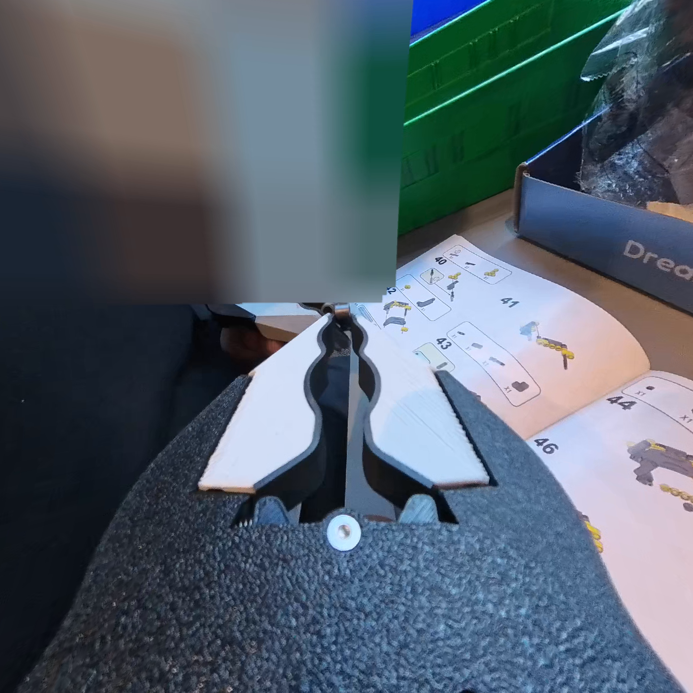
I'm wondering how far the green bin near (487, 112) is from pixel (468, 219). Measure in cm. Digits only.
8.6
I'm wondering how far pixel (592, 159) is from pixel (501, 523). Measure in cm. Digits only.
23.1
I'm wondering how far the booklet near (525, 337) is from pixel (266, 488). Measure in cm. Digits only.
17.9
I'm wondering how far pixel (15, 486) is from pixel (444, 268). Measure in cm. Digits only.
29.4
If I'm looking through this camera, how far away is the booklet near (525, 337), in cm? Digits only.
18.2
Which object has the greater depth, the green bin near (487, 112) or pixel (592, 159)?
green bin near (487, 112)
